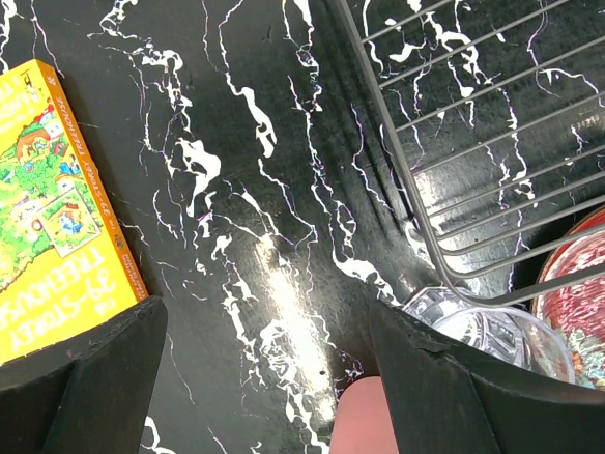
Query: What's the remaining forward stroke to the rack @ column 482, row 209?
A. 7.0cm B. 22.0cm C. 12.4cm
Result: C
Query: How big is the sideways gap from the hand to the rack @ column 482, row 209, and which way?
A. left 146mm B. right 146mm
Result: B
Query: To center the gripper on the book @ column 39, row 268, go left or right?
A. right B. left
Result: B
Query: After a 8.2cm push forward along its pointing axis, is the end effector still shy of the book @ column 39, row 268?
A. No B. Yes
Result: B
